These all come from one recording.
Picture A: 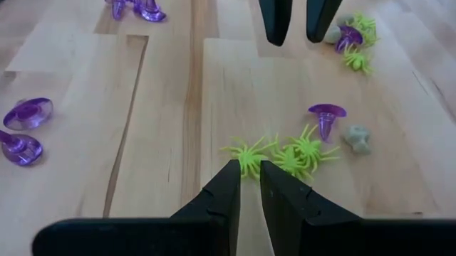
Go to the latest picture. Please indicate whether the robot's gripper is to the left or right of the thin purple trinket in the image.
Left
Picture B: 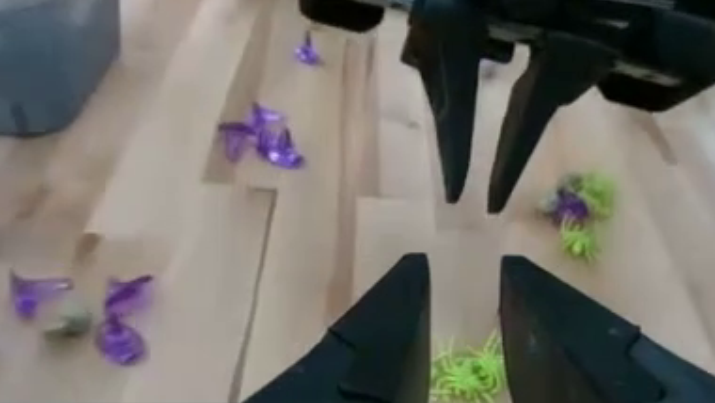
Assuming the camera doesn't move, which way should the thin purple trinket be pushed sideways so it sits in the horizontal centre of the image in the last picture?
Right
